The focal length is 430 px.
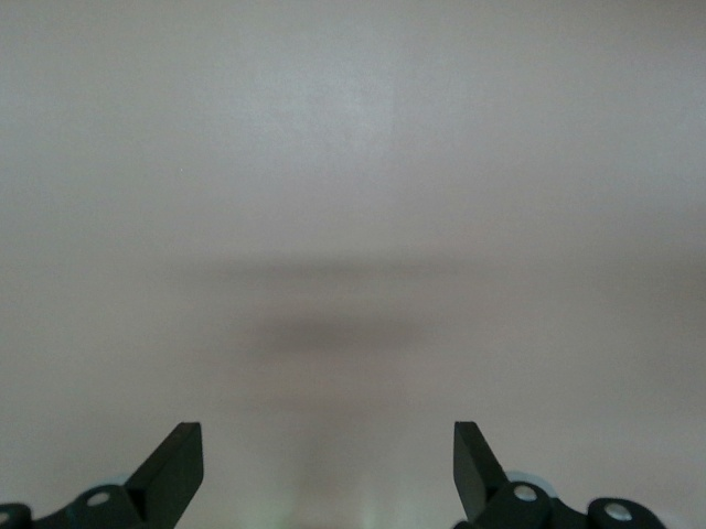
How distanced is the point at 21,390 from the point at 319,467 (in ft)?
1.45

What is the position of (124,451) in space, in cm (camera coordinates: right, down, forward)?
(-34.6, 27.1, 63.1)

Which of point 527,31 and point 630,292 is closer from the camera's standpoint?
point 527,31

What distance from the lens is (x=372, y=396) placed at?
24.63 inches

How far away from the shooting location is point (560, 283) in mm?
597

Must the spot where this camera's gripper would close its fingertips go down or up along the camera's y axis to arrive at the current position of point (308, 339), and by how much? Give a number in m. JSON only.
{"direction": "down", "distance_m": 0.037}

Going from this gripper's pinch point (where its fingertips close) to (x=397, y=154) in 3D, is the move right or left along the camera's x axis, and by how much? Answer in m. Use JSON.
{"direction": "right", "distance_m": 0.064}

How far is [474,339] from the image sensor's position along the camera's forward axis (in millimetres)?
611

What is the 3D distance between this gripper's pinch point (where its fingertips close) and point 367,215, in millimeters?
426

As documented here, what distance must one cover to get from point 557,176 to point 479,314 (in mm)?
213

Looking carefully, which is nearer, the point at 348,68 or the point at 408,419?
the point at 348,68

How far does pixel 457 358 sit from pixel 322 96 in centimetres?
40.2

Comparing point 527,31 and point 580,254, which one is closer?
point 527,31

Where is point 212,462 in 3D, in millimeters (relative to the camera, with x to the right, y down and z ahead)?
(-217, 291, 640)

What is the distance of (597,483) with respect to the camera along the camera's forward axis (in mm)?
672

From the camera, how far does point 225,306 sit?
588 mm

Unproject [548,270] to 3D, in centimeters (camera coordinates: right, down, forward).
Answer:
(26.7, 0.2, 59.2)

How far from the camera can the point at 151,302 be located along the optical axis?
583 millimetres

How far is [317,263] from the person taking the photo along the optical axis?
579 millimetres

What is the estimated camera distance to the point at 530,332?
2.005ft

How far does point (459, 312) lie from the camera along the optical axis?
0.60 metres

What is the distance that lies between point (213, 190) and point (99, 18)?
0.771 feet

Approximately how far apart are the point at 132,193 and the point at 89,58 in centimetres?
16.5

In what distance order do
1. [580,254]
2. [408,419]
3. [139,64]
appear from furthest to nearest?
[408,419] → [580,254] → [139,64]

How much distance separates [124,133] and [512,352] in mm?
600

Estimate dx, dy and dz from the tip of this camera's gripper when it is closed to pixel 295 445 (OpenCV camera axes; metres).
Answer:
(-0.082, 0.203, 0.475)

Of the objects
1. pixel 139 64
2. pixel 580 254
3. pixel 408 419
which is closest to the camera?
pixel 139 64
